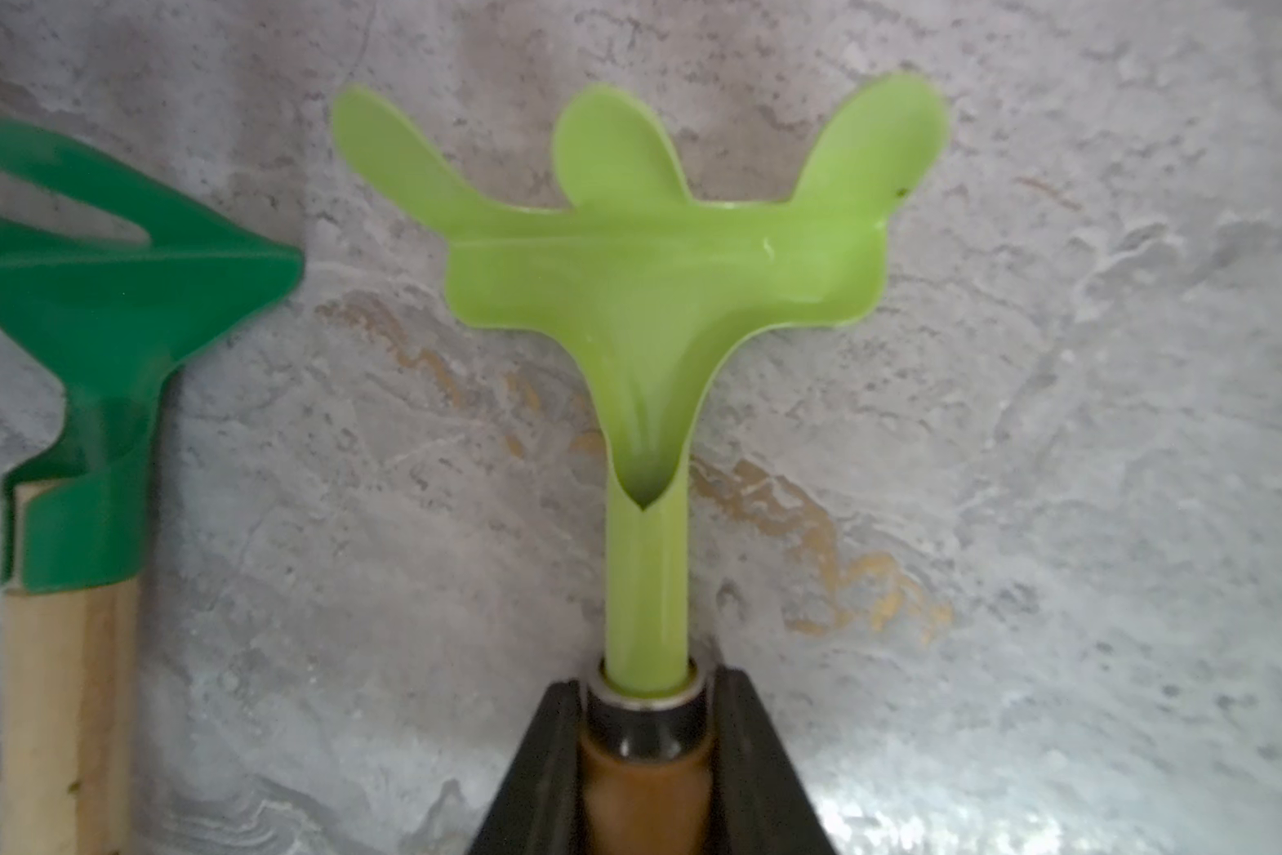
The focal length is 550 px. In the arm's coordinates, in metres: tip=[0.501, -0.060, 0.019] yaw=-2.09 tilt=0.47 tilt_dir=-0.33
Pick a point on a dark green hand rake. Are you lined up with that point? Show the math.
Dark green hand rake: pixel (88, 309)
Where the gripper would land: (646, 697)
Gap right in the image: about -0.106 m
Gap up in the image: about 0.065 m
Image right, in the arm's axes = (cos(yaw), sin(yaw)) = (cos(-2.09), sin(-2.09)) = (-0.496, -0.868)
Image up, in the arm's axes = (-sin(yaw), cos(yaw)) = (0.868, -0.496)
Move = gap right * image right + gap up * image up = -0.106 * (-0.496, -0.868) + 0.065 * (0.868, -0.496) = (0.109, 0.060) m
Target = tip + move = (0.501, -0.060) + (0.109, 0.060) = (0.610, 0.000) m
Distance to move = sqrt(0.109^2 + 0.060^2) = 0.124 m
Lined up (within 0.02 m)? 0.124 >= 0.02, so no
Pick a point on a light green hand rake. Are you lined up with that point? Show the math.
Light green hand rake: pixel (640, 266)
Where the gripper would land: (646, 697)
Gap right in the image: about -0.002 m
Gap up in the image: about 0.069 m
Image right, in the arm's axes = (cos(yaw), sin(yaw)) = (cos(-2.09), sin(-2.09)) = (-0.496, -0.868)
Image up, in the arm's axes = (-sin(yaw), cos(yaw)) = (0.868, -0.496)
Move = gap right * image right + gap up * image up = -0.002 * (-0.496, -0.868) + 0.069 * (0.868, -0.496) = (0.061, -0.032) m
Target = tip + move = (0.501, -0.060) + (0.061, -0.032) = (0.562, -0.092) m
Distance to move = sqrt(0.061^2 + (-0.032)^2) = 0.069 m
Lined up (within 0.02 m)? 0.069 >= 0.02, so no
